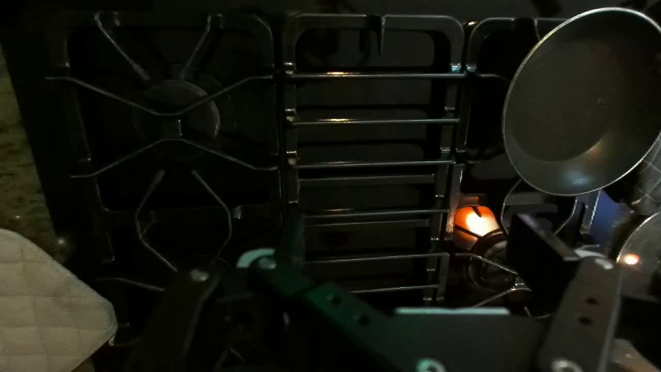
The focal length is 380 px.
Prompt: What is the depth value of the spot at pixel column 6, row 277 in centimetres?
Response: 44.7

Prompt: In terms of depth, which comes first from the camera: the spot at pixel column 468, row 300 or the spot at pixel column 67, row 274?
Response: spot at pixel column 67, row 274

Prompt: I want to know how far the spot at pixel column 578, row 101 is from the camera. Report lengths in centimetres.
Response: 44.3

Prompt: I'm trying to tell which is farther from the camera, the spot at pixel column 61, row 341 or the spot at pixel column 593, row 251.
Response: spot at pixel column 593, row 251

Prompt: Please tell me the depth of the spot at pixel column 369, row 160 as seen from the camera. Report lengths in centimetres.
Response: 47.6

